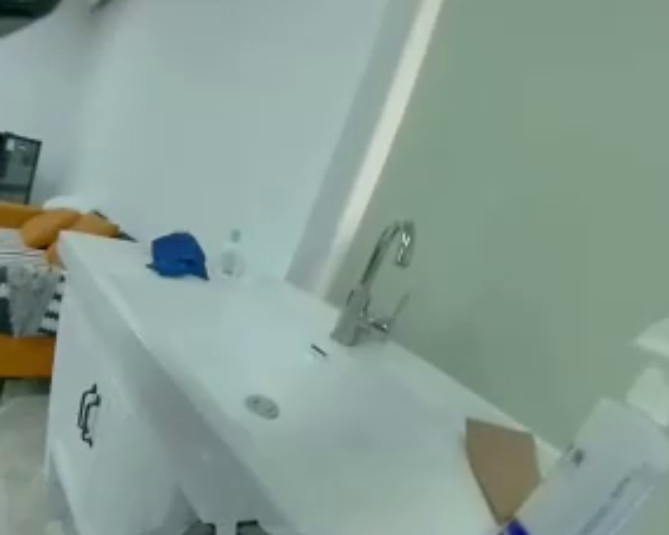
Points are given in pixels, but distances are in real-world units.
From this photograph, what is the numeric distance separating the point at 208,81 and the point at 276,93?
458 millimetres

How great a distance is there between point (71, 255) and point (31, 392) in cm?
95.0

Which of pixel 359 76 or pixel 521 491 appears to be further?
pixel 359 76

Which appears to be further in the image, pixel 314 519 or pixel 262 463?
pixel 262 463

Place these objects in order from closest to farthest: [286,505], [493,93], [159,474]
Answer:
[286,505] < [159,474] < [493,93]

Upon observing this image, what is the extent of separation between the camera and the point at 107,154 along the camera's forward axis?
198.2cm

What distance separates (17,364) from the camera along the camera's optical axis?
2.846ft

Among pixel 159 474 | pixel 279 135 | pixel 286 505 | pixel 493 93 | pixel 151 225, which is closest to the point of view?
pixel 286 505

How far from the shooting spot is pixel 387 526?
259 mm

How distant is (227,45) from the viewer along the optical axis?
1.29 m

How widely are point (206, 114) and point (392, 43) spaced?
2.391 feet

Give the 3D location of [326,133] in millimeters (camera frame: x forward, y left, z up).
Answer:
(920, 11, 341)

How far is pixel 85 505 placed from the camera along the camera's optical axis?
504mm

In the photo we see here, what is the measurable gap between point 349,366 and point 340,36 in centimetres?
86.4

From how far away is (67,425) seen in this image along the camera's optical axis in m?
0.60

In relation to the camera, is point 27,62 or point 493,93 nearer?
point 493,93

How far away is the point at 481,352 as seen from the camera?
2.559 feet

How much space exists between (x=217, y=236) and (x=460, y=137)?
74.8 centimetres

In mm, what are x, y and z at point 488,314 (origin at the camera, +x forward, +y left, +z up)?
(789, -341, -92)

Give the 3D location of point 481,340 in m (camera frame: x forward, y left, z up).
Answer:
(0.786, -0.329, -0.149)

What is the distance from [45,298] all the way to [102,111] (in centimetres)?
196.6

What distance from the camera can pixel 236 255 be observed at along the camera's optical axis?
2.985ft

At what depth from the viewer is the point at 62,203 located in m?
2.04
